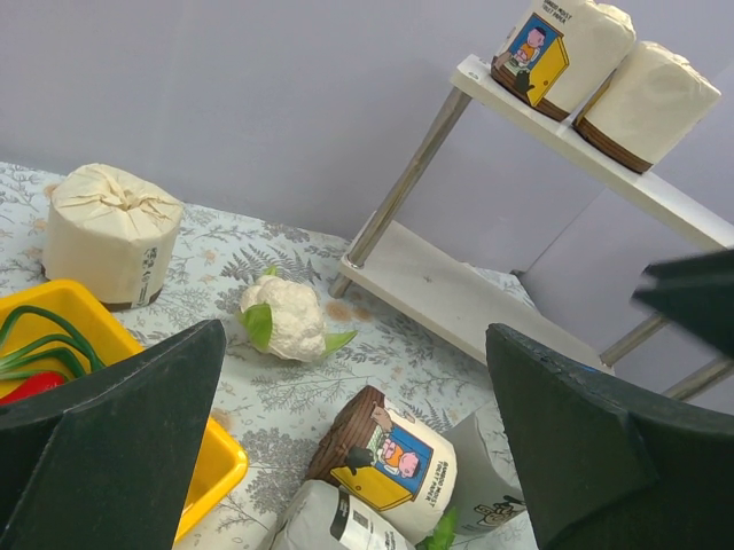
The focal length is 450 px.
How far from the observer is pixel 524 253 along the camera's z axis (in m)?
1.011

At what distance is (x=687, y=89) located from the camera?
0.470 m

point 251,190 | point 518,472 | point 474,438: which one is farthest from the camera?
point 251,190

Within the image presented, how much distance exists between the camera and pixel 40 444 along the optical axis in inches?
2.57

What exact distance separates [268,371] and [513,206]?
2.012 feet

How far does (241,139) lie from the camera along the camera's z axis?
2.106 ft

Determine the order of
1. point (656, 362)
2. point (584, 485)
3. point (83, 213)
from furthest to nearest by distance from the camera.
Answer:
1. point (656, 362)
2. point (83, 213)
3. point (584, 485)

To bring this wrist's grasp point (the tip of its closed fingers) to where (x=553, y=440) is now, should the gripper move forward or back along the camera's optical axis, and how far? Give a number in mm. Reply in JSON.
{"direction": "back", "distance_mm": 49}

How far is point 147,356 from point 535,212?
0.929 metres

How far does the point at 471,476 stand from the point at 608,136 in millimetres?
408

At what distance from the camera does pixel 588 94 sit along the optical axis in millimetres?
521

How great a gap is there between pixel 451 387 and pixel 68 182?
52.9 centimetres

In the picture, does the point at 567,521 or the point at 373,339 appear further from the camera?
the point at 373,339

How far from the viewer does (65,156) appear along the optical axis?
58.9 cm

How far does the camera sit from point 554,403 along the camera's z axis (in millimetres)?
100

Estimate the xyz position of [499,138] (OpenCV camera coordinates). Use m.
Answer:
(0.244, -0.244, 0.773)

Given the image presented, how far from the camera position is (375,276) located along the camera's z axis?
2.086 feet

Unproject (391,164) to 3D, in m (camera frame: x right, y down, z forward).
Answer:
(0.055, -0.189, 0.742)

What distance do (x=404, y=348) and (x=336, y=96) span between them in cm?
37.6

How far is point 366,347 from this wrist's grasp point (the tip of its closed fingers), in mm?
481

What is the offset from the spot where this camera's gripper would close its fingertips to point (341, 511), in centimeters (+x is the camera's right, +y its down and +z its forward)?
(-1.1, 15.9, 19.1)

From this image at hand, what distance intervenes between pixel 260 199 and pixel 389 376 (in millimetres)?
342

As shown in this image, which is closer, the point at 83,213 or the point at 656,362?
the point at 83,213

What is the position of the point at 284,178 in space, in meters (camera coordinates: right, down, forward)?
(-0.114, -0.158, 0.704)

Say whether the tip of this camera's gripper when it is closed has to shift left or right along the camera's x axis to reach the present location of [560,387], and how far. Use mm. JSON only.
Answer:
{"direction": "right", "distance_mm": 45}

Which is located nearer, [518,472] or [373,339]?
[518,472]

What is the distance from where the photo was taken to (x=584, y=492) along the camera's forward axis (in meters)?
0.087
